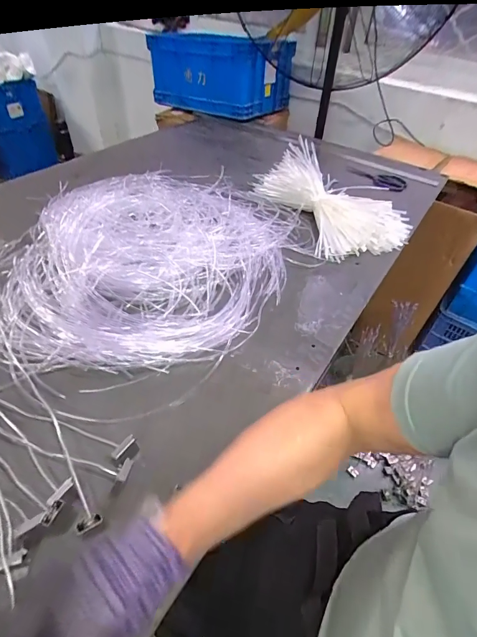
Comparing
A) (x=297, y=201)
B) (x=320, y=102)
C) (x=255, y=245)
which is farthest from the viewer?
(x=320, y=102)

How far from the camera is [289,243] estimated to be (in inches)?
31.61

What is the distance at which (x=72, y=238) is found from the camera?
2.262 ft

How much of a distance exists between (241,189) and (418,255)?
2.174ft

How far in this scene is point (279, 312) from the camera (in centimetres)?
68.5

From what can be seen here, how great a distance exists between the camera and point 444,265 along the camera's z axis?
4.109ft

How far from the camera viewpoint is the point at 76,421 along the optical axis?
1.604 ft

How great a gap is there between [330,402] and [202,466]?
0.761ft

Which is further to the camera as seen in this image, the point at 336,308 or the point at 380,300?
the point at 380,300

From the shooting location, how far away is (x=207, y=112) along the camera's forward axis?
1.52 m

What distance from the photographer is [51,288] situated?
63.1 centimetres

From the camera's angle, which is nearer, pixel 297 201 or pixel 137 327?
pixel 137 327

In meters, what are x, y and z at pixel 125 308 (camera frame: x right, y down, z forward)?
(-0.206, -0.018, 0.643)

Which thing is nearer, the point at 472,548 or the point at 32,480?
the point at 472,548

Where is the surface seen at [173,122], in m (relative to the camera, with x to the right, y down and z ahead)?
(-0.285, -0.857, 1.543)

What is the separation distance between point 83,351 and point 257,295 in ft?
1.12

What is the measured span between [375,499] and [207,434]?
25.8cm

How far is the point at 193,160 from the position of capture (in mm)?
1362

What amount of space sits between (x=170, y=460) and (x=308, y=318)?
0.37m

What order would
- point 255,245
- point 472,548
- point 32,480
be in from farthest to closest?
point 255,245, point 32,480, point 472,548

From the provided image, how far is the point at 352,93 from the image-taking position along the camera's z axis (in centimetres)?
126.6

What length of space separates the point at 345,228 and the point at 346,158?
518mm

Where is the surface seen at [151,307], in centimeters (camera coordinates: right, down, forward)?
(-16.2, -2.0, 65.8)
